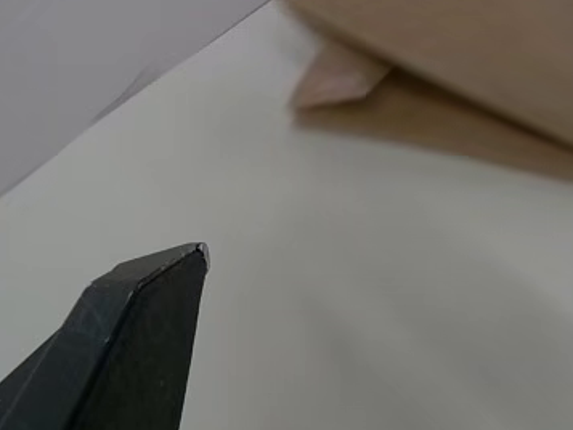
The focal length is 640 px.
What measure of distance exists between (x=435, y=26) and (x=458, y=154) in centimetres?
4.7

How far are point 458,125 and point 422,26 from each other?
0.132 feet

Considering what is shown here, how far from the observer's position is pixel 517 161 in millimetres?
222

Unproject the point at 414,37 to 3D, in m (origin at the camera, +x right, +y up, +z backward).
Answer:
(0.045, 0.063, -0.223)

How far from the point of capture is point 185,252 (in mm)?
97

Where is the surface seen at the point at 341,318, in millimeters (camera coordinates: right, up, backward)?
(17, -33, -201)

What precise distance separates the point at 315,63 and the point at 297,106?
0.020 meters

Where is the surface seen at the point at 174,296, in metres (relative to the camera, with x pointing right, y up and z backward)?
(-0.015, -0.011, -0.088)

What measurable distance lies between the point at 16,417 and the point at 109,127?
0.881ft

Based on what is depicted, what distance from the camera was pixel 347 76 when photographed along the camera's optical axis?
0.255 metres

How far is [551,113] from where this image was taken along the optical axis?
205mm

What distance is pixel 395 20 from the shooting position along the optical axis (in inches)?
8.95

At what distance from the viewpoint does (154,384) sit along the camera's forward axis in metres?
0.079

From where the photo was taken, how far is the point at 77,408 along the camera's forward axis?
0.205ft

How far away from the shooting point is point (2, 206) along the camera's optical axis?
31.0 cm

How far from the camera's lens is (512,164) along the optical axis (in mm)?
222
